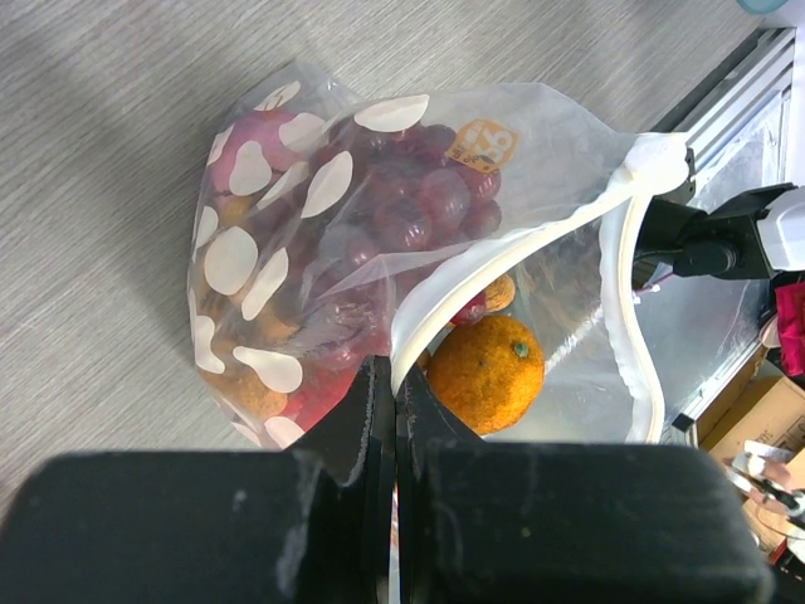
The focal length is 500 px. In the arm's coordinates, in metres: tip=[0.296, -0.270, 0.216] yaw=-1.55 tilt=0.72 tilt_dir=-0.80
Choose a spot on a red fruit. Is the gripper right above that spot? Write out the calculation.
Red fruit: pixel (484, 217)
Where the gripper would land: (218, 224)
Gap right in the image: about 0.036 m
Gap up in the image: about 0.040 m
Image right, in the arm's axes = (cos(yaw), sin(yaw)) = (cos(-1.55), sin(-1.55)) = (0.021, -1.000)
Image up, in the arm's axes = (-sin(yaw), cos(yaw)) = (1.000, 0.021)
Move = gap right * image right + gap up * image up = 0.036 * (0.021, -1.000) + 0.040 * (1.000, 0.021) = (0.041, -0.035) m
Goal = tip + move = (0.296, -0.270) + (0.041, -0.035) = (0.337, -0.305) m
Distance to move = sqrt(0.041^2 + (-0.035)^2) = 0.054 m
Lined up (within 0.02 m)? 0.054 >= 0.02, so no
